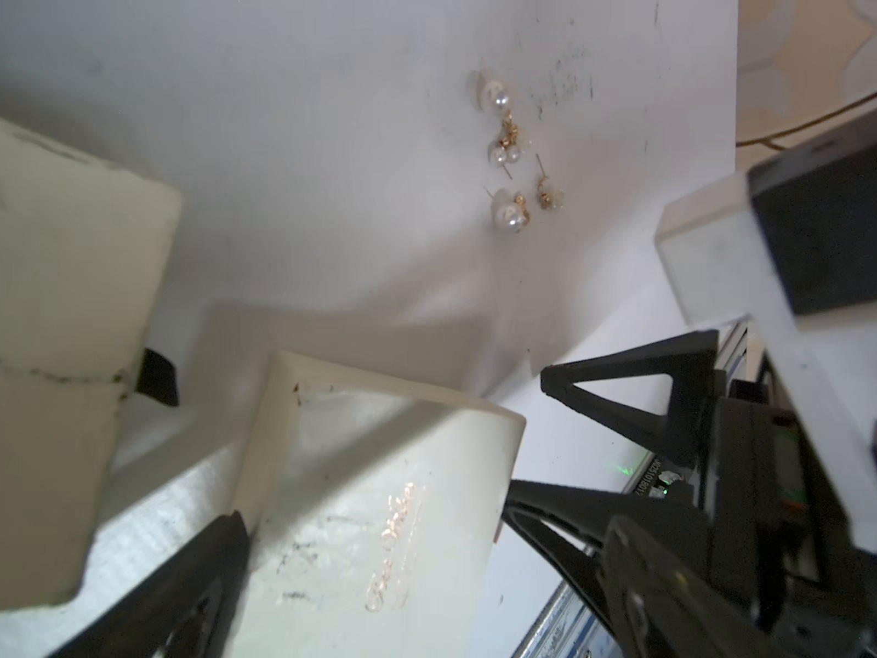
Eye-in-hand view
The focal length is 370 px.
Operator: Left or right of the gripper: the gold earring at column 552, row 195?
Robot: Right
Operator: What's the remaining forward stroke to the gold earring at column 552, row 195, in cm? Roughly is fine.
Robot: 13 cm
